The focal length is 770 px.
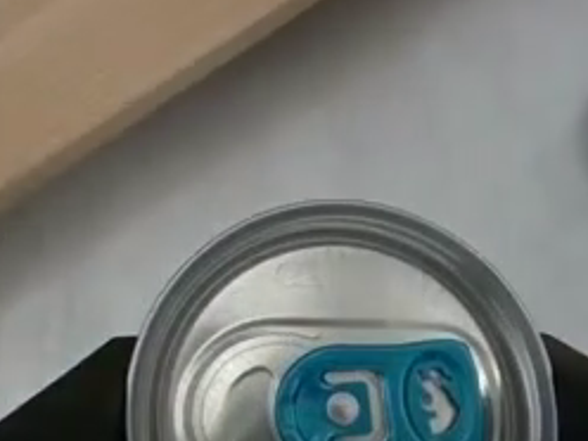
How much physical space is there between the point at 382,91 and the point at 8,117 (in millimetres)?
122

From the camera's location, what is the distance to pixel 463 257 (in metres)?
0.097

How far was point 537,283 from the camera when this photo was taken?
24.2 cm

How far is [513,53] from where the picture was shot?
0.863 ft

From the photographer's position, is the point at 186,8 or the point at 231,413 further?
the point at 186,8

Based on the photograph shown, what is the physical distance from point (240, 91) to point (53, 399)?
182mm

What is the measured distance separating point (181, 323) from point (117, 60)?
12.0 centimetres

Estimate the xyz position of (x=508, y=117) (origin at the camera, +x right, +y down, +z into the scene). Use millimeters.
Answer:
(69, -34, 257)

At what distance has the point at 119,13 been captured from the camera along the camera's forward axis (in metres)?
0.198

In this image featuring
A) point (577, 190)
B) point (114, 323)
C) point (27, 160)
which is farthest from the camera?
point (577, 190)

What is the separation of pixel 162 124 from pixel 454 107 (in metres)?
0.095

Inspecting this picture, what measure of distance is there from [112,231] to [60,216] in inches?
0.67

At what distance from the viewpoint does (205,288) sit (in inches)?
3.71

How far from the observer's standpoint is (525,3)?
269 millimetres

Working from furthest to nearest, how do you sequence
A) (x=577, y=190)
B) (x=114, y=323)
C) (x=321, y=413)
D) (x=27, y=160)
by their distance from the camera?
1. (x=577, y=190)
2. (x=114, y=323)
3. (x=27, y=160)
4. (x=321, y=413)

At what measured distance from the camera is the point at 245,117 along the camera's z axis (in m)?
0.249

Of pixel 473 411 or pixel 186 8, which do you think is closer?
pixel 473 411

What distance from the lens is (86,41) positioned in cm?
19.6

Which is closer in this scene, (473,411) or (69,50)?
(473,411)

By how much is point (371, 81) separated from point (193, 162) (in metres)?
0.065

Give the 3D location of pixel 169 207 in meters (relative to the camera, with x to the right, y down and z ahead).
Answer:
(-0.039, -0.004, 0.239)

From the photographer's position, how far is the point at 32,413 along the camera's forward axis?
0.077 metres

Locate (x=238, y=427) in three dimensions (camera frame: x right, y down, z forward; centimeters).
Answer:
(-0.7, 2.4, 9.0)
